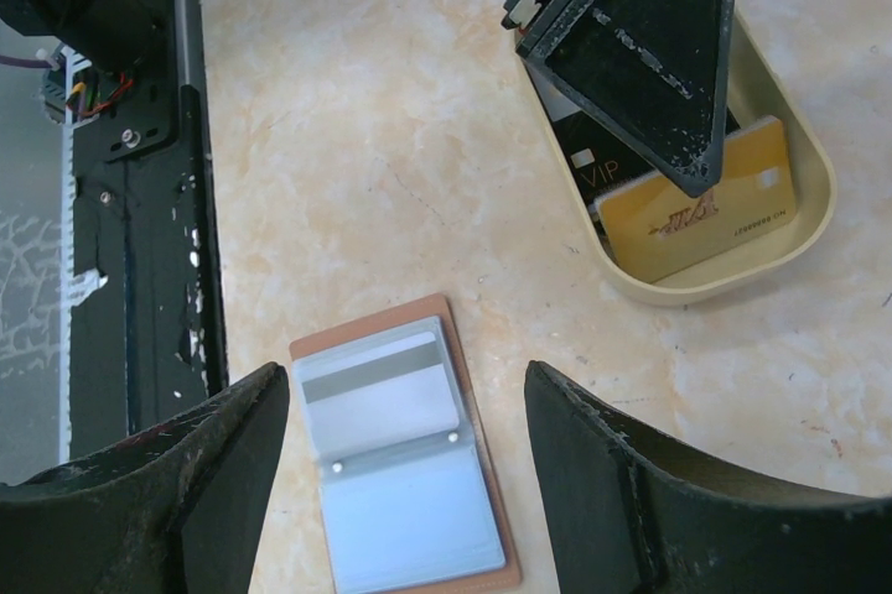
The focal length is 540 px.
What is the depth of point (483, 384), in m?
0.30
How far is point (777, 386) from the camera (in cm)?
25.2
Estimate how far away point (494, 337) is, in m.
0.30
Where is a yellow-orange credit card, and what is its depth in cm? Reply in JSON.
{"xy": [669, 229], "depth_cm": 26.2}
